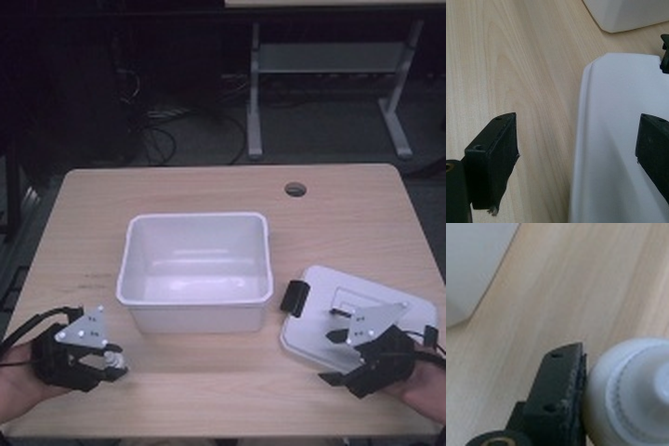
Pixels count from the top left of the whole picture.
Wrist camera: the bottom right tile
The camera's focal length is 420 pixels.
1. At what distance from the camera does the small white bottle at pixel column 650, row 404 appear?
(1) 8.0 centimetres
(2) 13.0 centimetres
(1)
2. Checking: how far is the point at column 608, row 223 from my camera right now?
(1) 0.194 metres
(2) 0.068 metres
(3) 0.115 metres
(1)
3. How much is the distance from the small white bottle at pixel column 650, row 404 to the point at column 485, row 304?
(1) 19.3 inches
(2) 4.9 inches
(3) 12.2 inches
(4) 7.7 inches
(2)
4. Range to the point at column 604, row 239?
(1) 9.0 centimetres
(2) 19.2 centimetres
(2)
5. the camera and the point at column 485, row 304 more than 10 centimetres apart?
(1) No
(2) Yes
(2)
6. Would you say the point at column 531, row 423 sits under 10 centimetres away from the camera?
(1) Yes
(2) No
(1)
